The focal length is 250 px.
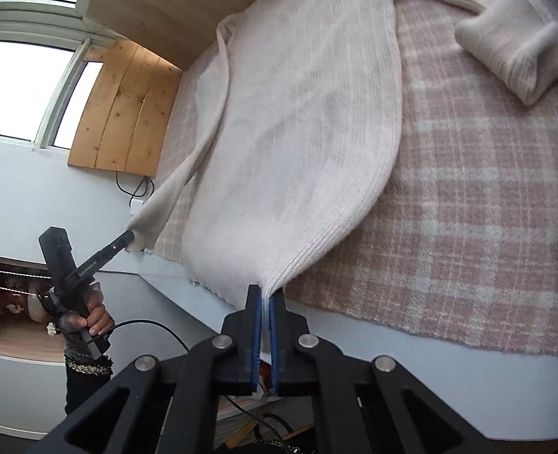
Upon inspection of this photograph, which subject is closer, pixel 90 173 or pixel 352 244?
pixel 352 244

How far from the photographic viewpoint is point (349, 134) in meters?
0.18

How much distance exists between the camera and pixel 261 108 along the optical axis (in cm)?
28.6

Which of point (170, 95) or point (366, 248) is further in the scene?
point (170, 95)

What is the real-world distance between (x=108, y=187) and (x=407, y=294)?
75.0 cm

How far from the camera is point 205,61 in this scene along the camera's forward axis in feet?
1.72

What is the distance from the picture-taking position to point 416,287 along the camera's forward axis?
0.496 ft

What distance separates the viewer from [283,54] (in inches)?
10.80

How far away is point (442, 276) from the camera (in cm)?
13.9

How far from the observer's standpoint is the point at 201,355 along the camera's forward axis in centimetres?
7.2

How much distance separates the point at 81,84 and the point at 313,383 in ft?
3.08

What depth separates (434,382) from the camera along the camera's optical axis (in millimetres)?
126

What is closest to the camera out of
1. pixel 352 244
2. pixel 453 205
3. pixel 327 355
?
pixel 327 355

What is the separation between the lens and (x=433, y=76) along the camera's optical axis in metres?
0.14

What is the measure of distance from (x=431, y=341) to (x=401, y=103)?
0.574 ft

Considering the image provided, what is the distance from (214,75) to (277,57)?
0.589 feet

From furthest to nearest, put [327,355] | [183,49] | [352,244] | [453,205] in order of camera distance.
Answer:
[183,49]
[352,244]
[453,205]
[327,355]

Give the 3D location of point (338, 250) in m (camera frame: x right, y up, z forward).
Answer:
(0.049, -0.019, 0.202)

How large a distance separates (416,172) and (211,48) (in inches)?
24.20

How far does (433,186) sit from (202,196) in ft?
0.98

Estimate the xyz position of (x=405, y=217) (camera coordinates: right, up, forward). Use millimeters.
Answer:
(91, 7, 164)

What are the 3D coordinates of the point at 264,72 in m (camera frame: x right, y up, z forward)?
(-0.018, 0.213, 0.298)

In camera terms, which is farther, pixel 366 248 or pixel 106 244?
pixel 106 244
